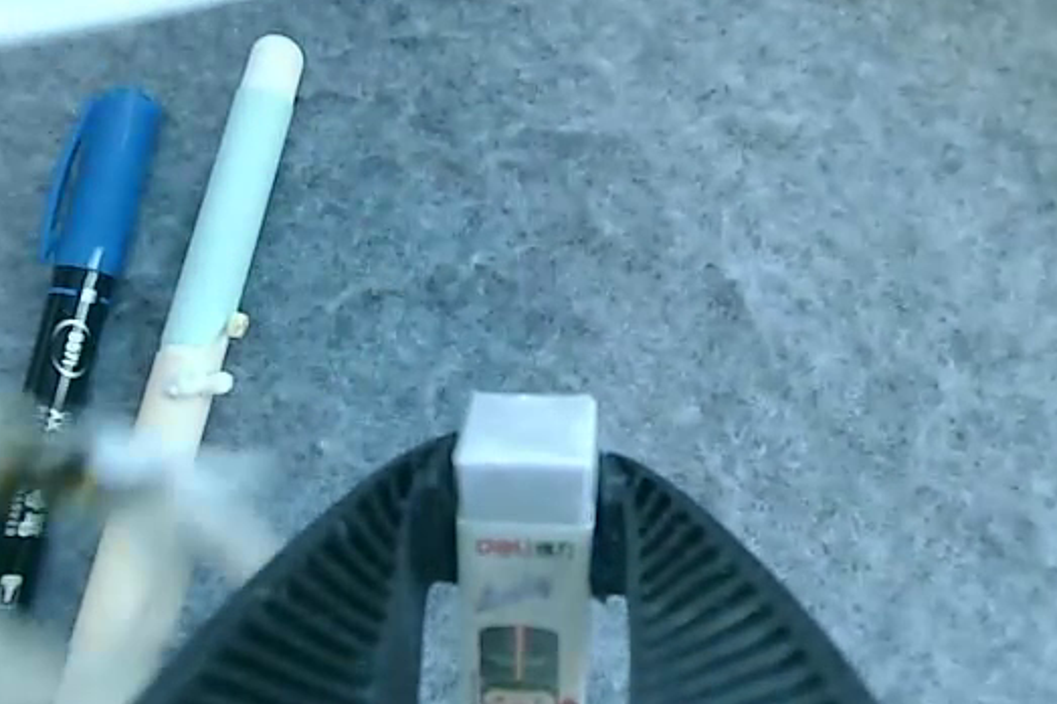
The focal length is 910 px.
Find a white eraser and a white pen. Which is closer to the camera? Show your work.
White eraser: at (522, 618), depth: about 12.0 cm
White pen: at (207, 296), depth: about 18.2 cm
Comparison: 12.0 < 18.2
Closer: white eraser
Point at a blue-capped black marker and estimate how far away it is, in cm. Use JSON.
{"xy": [77, 286], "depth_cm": 18.0}
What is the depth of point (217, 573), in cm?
17.6
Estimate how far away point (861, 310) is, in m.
0.197
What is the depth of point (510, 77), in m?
0.207
